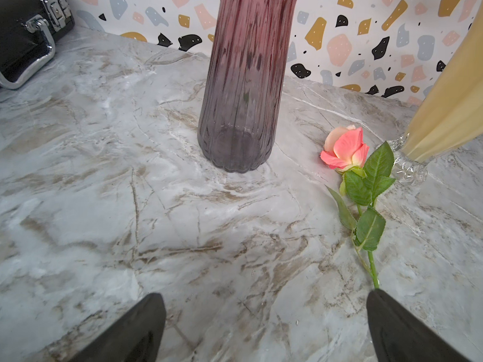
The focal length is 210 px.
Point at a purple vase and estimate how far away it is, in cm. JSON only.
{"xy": [248, 59], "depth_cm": 19.1}
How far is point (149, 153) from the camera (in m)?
0.27
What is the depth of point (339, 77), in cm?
50.8
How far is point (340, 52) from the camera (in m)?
0.47
